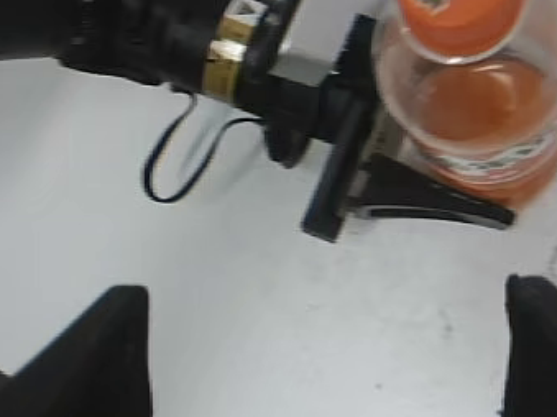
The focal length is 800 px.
From where the picture was taken, the point at (40, 411) is about 3.4 in away.
From the lens, the point at (344, 104) is about 14.0 in away.
Relative to the camera, the point at (359, 311) sits at a depth of 16.4 in.
The camera sees the point at (201, 176) at a depth of 17.4 in.
Judging by eye, the point at (474, 179) is 11.7 in from the camera.
Along the camera's viewing axis, the point at (303, 245) is 16.9 in out.
The point at (482, 225) is at a depth of 15.2 in.
